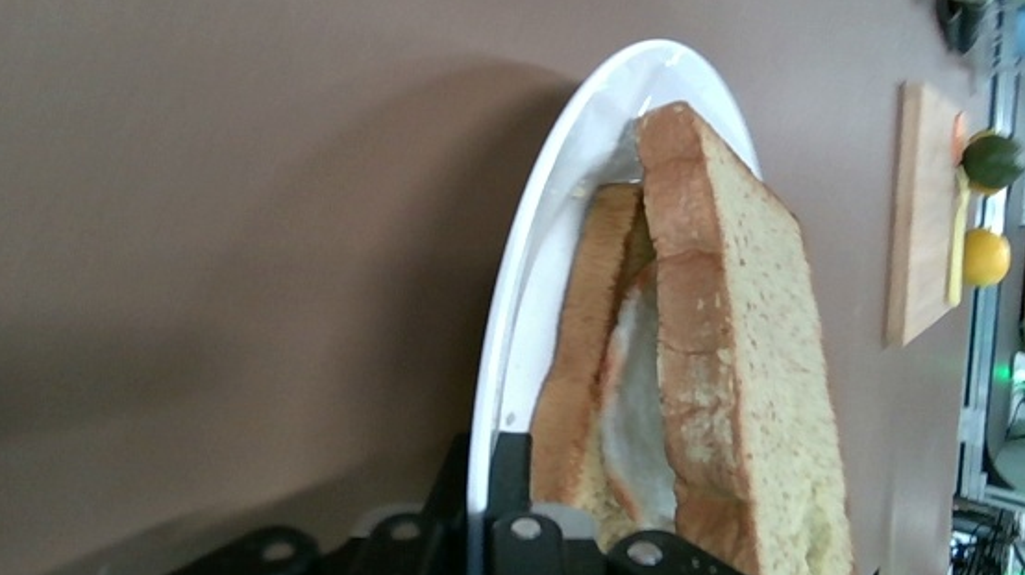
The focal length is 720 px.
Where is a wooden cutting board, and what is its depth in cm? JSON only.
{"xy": [926, 167], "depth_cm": 66.5}
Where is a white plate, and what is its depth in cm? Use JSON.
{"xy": [589, 150], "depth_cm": 20.7}
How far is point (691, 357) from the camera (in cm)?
17.5
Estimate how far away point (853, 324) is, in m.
0.544
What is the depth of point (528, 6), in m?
0.210
